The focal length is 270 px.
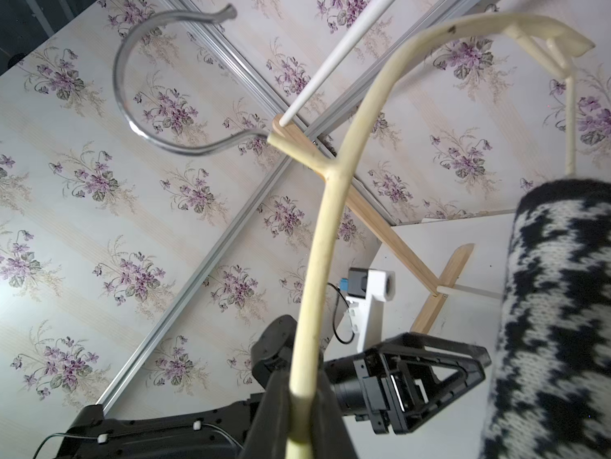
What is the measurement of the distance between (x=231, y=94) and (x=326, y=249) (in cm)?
76.6

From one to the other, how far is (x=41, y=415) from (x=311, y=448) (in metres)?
0.763

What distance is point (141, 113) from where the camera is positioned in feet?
2.109

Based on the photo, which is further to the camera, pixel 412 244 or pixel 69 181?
pixel 412 244

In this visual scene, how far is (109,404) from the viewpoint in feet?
1.811

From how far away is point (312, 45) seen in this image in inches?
23.42

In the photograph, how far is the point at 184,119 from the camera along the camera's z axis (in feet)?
2.245

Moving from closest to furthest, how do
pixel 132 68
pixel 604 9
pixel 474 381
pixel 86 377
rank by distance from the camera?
1. pixel 474 381
2. pixel 604 9
3. pixel 86 377
4. pixel 132 68

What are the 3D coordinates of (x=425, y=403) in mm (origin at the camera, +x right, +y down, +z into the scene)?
(105, 142, 246)

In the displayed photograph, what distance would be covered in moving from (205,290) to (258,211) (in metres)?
0.239

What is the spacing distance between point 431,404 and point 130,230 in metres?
0.657

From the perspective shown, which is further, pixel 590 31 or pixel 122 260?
pixel 122 260

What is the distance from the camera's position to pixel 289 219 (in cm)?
80.0

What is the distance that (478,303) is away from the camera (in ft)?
1.681

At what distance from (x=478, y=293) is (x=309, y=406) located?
0.552 meters

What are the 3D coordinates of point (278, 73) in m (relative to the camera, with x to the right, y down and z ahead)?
(-0.071, -0.373, 0.705)

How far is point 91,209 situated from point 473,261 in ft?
2.712

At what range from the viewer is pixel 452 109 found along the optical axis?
54.0cm

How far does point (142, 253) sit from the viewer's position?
2.070 feet

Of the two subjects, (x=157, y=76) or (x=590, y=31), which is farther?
(x=157, y=76)

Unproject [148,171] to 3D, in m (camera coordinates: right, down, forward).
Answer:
(-0.380, -0.131, 0.646)

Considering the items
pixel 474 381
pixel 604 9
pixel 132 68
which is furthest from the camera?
pixel 132 68

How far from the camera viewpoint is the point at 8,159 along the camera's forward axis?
52.9cm
